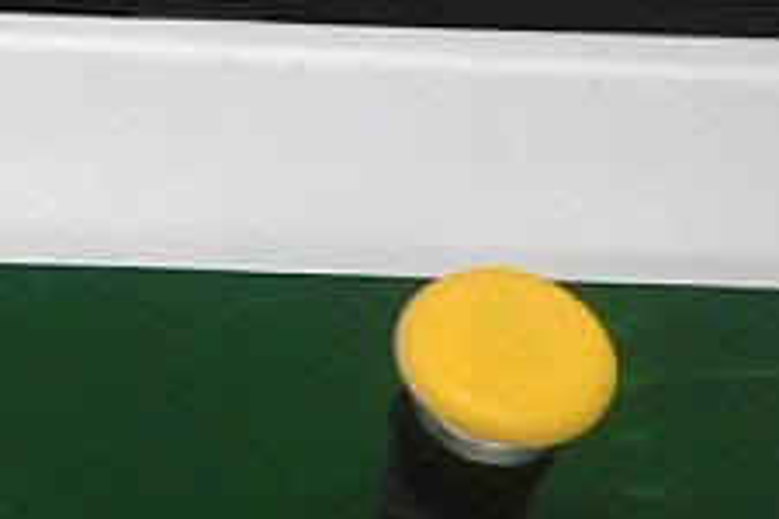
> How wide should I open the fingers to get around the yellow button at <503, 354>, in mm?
38
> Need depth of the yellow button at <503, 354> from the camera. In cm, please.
29.9
